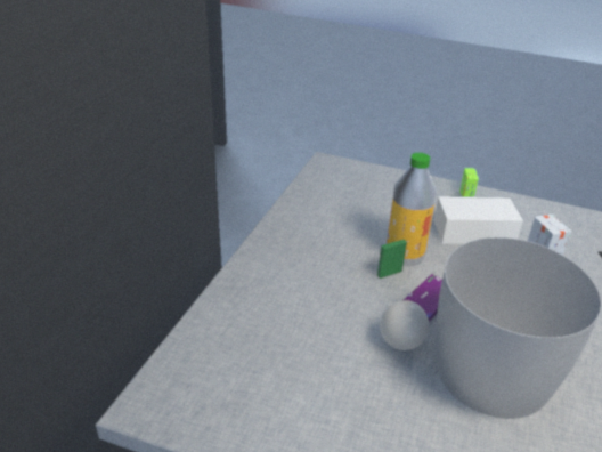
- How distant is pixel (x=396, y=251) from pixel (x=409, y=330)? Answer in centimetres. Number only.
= 17.5
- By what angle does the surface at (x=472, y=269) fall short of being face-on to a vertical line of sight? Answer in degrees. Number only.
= 87
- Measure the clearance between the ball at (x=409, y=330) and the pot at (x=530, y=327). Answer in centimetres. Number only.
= 1.2
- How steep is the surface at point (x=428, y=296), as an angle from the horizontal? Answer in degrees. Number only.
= 0
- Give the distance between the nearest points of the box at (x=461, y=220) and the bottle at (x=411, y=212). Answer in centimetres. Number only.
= 4.4
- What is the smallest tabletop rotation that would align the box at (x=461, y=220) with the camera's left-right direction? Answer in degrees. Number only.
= 1
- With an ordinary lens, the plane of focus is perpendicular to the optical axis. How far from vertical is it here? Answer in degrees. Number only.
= 35
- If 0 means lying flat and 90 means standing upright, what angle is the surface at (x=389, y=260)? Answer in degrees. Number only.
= 90
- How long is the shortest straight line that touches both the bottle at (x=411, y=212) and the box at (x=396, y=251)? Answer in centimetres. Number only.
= 1.0
